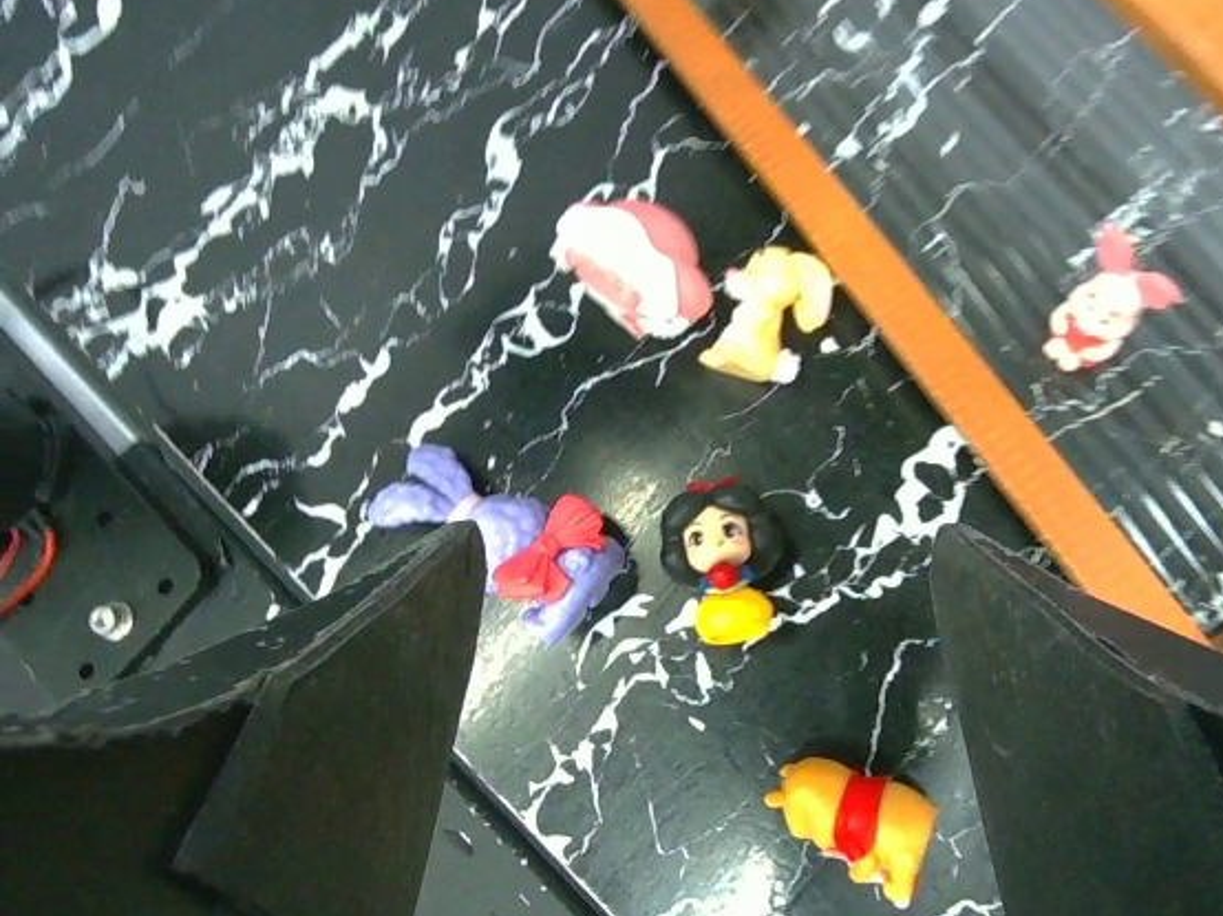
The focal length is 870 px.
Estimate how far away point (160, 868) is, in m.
0.063
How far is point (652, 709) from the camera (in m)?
0.294
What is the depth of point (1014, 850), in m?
0.110
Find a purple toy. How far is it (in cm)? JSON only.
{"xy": [552, 557], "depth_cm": 28.1}
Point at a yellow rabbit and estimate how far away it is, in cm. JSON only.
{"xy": [782, 279], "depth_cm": 30.4}
